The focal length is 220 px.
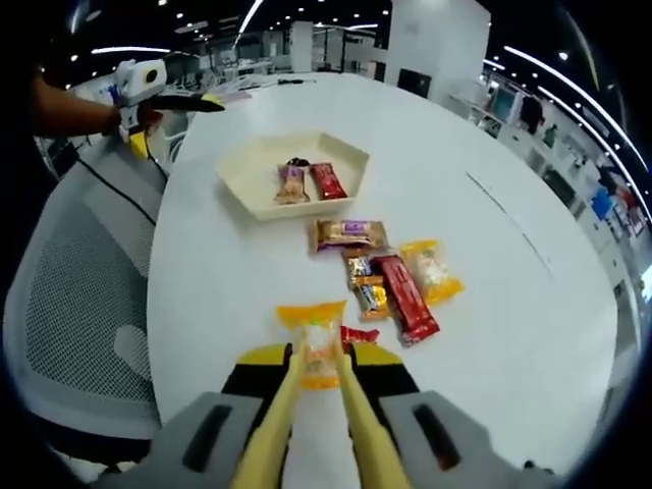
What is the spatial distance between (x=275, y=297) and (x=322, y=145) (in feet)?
0.908

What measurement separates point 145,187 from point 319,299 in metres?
0.363

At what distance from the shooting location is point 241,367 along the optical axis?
7.6 centimetres

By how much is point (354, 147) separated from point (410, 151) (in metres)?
0.167

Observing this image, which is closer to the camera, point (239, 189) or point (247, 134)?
point (239, 189)

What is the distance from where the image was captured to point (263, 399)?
56 mm

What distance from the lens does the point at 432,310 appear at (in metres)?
0.187

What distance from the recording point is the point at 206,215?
25.4cm

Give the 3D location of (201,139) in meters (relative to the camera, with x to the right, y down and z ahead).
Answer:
(-0.299, -0.276, 0.418)

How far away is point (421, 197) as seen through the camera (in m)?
0.293

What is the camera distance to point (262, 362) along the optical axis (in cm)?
8.2

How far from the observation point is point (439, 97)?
1.894m

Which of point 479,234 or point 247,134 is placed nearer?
point 479,234

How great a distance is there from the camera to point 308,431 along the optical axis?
121 mm

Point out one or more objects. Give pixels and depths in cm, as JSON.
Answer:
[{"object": "small red wrapper", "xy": [359, 334], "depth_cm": 16.4}]

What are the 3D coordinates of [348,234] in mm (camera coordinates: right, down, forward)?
(27, -16, 217)

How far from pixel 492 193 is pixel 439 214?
209mm

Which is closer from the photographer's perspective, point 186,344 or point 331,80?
point 186,344
